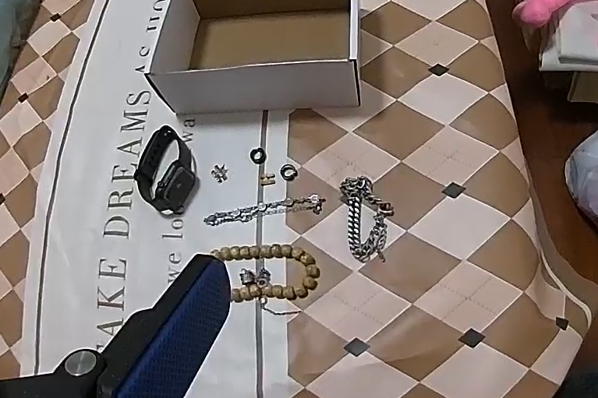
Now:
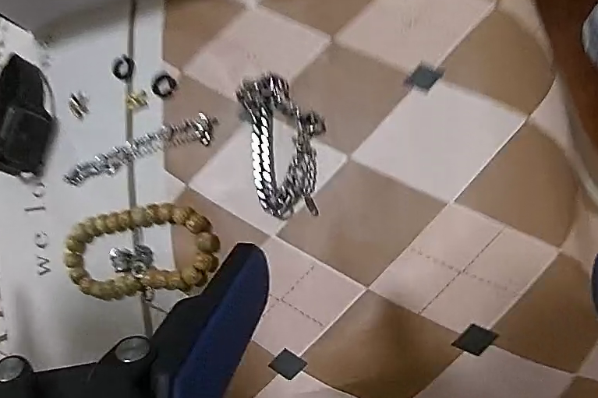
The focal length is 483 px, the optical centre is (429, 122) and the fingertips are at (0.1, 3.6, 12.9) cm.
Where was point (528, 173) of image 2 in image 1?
[509, 248]
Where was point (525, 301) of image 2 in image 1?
[502, 318]
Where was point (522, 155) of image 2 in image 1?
[507, 238]
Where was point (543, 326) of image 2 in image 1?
[512, 335]
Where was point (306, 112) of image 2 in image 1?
[383, 202]
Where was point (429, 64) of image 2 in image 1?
[457, 183]
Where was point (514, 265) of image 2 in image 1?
[497, 297]
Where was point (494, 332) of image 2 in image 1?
[483, 334]
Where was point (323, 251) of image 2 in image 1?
[386, 282]
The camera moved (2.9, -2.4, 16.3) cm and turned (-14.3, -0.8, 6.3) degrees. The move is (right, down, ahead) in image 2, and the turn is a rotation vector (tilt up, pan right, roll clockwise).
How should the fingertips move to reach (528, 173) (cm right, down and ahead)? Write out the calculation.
Same point in image 1: (509, 248)
Lens distortion: too large to triangulate
Depth by eye ≈ 20.6 cm
Right of the camera = (x − centre x) × depth / focal length = (528 − 429) × 20.6 / 483 = 4.2 cm
Down from the camera = (y − centre y) × depth / focal length = (173 − 122) × 20.6 / 483 = 2.2 cm
From the fingertips = (right, down, depth) − fingertips = (4.2, 2.2, 20.6) − (0.1, 3.6, 12.9) = (4.1, -1.4, 7.7) cm
Would the fingertips close on that exact spot? no
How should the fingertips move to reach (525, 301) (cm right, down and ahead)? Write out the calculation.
Same point in image 1: (502, 318)
Lens distortion: too large to triangulate
Depth by eye ≈ 19.1 cm
Right of the camera ≈ 4.1 cm
Down from the camera ≈ 7.6 cm
From the fingertips = (right, down, depth) − fingertips = (4.1, 7.6, 19.1) − (0.1, 3.6, 12.9) = (4.0, 4.0, 6.2) cm
Would the fingertips close on that exact spot? no
